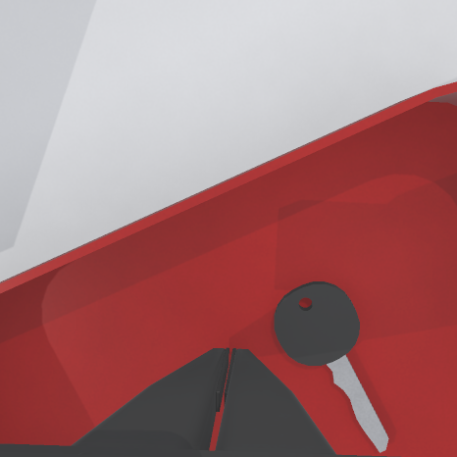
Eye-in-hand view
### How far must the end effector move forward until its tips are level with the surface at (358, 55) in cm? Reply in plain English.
Something like 0.6 cm.

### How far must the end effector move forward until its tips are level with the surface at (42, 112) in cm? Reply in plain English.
Something like 0.8 cm.

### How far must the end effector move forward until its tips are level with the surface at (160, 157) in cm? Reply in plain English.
Something like 0.7 cm.

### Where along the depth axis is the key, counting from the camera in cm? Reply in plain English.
Around 13.8 cm.

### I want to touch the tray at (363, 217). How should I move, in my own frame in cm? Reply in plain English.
Travel 3.8 cm to the right, 4.1 cm up and 0.3 cm forward.

